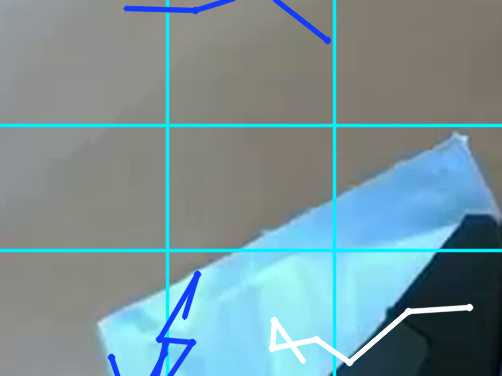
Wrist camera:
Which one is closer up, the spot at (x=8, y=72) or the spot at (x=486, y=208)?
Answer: the spot at (x=486, y=208)
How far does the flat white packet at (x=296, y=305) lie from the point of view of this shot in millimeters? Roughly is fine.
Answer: roughly 149 mm
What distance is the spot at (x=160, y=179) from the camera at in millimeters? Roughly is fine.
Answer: roughly 155 mm
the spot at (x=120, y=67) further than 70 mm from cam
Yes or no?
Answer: yes
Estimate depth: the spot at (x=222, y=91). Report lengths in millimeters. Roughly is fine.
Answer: roughly 149 mm
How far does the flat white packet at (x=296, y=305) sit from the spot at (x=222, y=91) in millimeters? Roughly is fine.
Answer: roughly 42 mm
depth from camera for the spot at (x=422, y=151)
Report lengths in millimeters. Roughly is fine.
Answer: roughly 138 mm
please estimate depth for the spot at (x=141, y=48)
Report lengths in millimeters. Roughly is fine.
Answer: roughly 153 mm
